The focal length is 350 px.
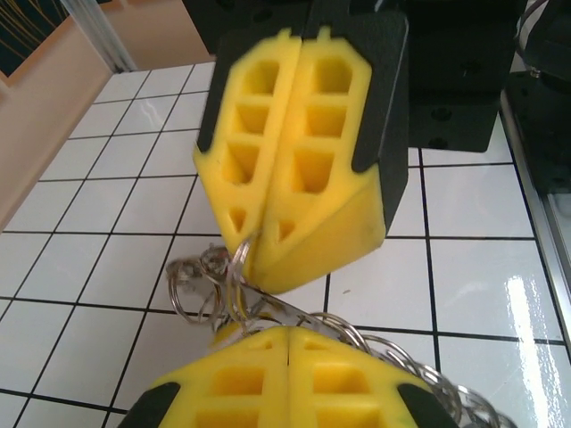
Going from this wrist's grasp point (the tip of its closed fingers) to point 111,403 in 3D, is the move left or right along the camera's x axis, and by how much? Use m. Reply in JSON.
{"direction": "left", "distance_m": 0.170}

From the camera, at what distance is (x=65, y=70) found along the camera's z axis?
68.4 centimetres

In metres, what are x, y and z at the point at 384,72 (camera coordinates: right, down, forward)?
(0.023, -0.033, 0.080)

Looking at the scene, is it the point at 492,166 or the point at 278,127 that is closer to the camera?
the point at 278,127

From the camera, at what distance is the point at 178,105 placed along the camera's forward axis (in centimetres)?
61.9

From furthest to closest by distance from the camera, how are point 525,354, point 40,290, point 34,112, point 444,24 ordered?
point 34,112, point 40,290, point 525,354, point 444,24

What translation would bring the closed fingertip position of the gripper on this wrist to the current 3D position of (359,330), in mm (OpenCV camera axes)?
(70, 73, 236)

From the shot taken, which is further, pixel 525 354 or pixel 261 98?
pixel 525 354

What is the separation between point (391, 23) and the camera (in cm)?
8.2

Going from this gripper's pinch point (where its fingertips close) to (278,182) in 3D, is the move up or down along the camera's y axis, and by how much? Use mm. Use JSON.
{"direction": "up", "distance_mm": 42}

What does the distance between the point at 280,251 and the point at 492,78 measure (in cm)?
8.6

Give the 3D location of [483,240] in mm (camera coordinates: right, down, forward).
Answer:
(200, 24, 352)

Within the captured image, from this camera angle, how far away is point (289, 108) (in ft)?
0.293

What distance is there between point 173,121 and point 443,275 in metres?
0.477

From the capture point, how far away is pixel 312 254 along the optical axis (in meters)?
0.088

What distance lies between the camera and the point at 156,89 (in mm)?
668

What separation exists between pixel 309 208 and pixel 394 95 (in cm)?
3.2

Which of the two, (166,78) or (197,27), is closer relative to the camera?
(197,27)

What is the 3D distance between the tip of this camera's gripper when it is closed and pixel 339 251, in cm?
2.8

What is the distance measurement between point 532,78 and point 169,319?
53.1 centimetres

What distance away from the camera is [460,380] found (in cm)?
28.7

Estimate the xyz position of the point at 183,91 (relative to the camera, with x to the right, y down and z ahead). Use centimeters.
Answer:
(-18.3, -22.8, 64.2)

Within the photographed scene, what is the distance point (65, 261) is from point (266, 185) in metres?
0.477

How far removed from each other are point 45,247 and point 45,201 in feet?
0.317

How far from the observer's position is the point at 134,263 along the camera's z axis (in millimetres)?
436

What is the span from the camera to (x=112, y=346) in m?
0.377

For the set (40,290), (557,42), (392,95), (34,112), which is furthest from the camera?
(34,112)
